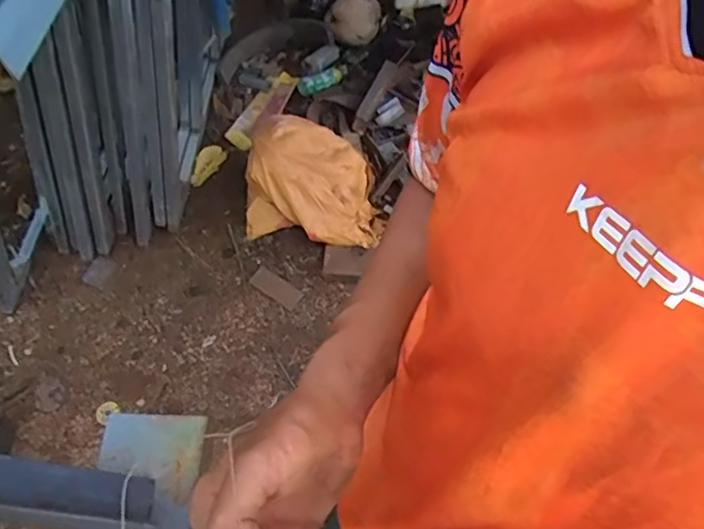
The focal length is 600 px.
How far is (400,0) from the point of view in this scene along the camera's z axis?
2.254 meters

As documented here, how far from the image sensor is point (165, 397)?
1499mm

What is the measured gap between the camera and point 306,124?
5.654 feet

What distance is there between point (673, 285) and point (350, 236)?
4.990ft

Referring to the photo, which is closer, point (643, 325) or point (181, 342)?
point (643, 325)

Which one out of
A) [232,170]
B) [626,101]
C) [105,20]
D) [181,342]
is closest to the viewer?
[626,101]

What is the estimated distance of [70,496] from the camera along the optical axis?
0.497 metres

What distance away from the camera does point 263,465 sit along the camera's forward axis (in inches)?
11.76

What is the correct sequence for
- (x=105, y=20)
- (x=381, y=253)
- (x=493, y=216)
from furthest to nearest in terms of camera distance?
(x=105, y=20) → (x=381, y=253) → (x=493, y=216)

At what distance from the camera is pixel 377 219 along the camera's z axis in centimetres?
178.5

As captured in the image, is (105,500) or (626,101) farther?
(105,500)

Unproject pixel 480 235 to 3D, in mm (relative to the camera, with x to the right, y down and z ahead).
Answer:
(52, -12, 245)

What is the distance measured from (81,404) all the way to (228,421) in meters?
0.373

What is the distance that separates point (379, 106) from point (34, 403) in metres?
1.324

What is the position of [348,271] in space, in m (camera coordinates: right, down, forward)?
(-0.010, 0.018, 1.638)

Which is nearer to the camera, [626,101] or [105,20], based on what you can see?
[626,101]

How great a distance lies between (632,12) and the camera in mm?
181

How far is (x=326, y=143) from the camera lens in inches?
67.22

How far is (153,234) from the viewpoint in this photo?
1.695 metres

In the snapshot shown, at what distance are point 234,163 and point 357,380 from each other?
5.347ft

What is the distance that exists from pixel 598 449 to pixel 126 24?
121.8 cm

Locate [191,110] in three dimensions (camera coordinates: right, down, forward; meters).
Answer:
(-0.510, -0.491, 1.874)

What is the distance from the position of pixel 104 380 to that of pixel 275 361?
0.434 m
